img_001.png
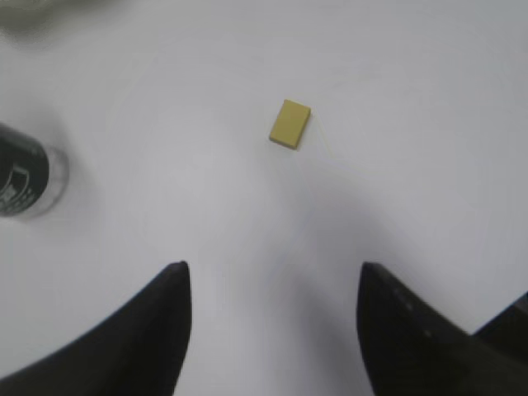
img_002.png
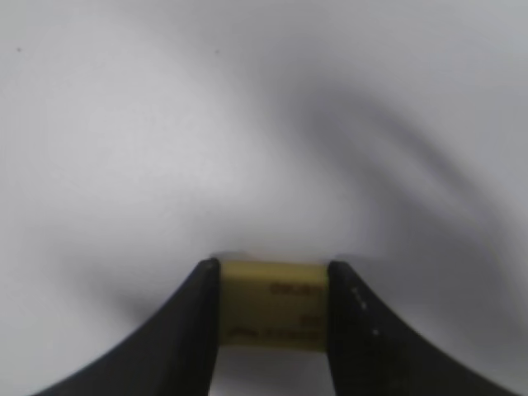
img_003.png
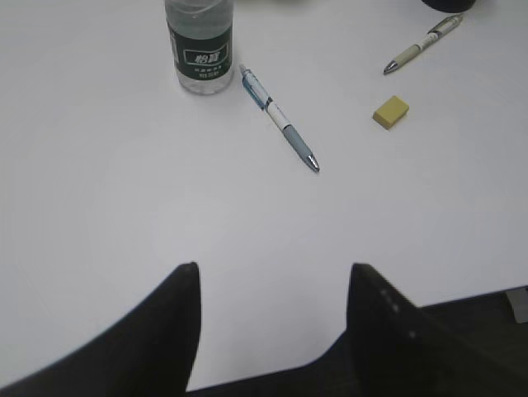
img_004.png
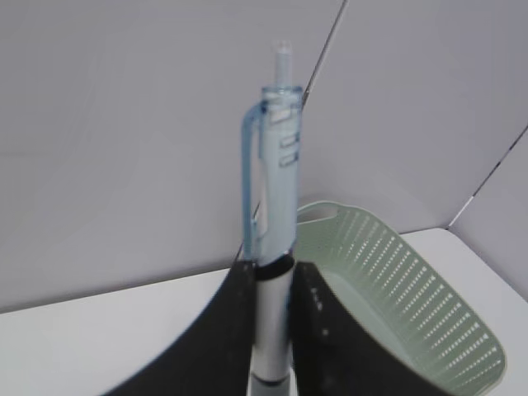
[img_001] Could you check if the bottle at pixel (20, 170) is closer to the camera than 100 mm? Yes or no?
No
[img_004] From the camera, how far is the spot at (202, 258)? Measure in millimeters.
Looks like 429 mm.
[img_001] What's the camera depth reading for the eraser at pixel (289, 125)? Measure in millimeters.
Close to 292 mm.
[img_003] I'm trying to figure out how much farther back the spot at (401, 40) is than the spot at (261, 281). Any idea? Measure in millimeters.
Looks like 143 mm.
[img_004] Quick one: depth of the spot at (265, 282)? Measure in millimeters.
It's about 104 mm away.
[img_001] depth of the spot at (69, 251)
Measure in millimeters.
Approximately 294 mm.
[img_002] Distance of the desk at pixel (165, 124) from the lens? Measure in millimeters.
Roughly 112 mm from the viewpoint.
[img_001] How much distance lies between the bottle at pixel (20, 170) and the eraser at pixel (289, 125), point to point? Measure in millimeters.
I'd say 175 mm.
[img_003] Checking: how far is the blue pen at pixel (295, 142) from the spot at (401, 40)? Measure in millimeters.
roughly 202 mm
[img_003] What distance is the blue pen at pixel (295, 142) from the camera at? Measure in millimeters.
It's 395 mm away.
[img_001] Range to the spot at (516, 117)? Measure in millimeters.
Estimated at 294 mm.
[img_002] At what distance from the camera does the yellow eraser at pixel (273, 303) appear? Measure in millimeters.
It's roughly 112 mm from the lens.
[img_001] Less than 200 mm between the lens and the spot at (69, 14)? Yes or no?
No
